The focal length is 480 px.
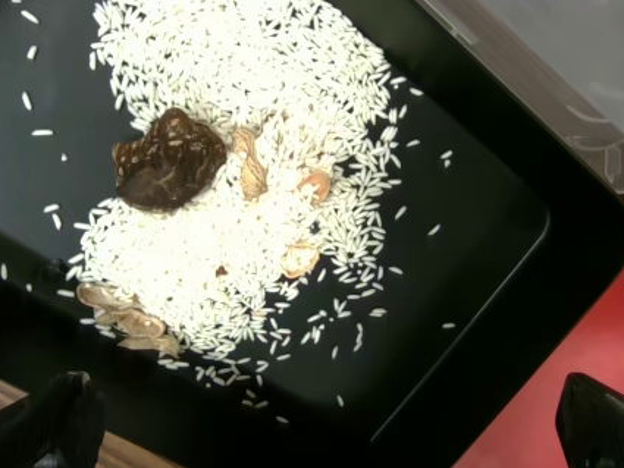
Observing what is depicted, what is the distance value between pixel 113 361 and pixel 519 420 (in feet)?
0.67

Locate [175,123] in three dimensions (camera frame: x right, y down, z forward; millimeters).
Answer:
(-49, -39, 172)

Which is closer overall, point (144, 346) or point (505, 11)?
point (505, 11)

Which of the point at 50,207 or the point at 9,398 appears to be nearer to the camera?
the point at 50,207

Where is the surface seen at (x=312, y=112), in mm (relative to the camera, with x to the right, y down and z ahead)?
(0, -49, 193)

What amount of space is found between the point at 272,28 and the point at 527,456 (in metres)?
0.26

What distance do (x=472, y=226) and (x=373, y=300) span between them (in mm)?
57

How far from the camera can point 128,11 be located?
0.578 ft

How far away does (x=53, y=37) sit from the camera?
0.576ft

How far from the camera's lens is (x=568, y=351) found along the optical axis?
242 mm

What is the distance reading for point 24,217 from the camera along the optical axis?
7.54 inches

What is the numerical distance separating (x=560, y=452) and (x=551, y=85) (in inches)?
7.86

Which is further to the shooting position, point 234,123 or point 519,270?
point 519,270

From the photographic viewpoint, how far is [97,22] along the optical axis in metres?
0.18

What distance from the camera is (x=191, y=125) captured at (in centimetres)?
17.4

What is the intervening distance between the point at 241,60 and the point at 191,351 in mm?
127

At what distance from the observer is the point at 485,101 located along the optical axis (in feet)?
0.58

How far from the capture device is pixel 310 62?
0.618ft

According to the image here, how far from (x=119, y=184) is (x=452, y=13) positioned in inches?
5.71

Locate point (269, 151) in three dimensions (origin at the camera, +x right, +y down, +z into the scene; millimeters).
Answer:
(-17, -33, 191)

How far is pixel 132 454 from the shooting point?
0.747ft
